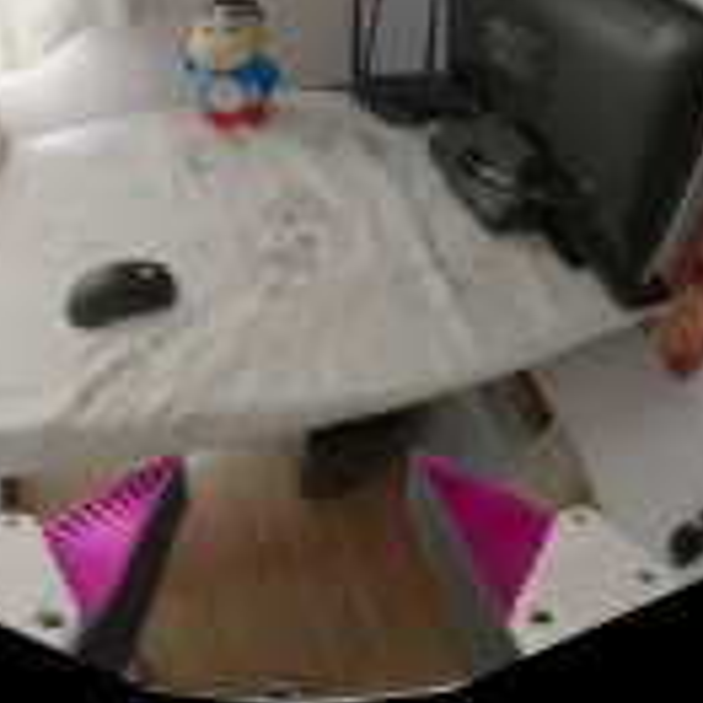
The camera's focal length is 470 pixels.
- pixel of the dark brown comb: No dark brown comb in this image
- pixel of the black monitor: (587, 72)
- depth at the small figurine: 58 cm
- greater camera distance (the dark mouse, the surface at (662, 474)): The surface at (662, 474)
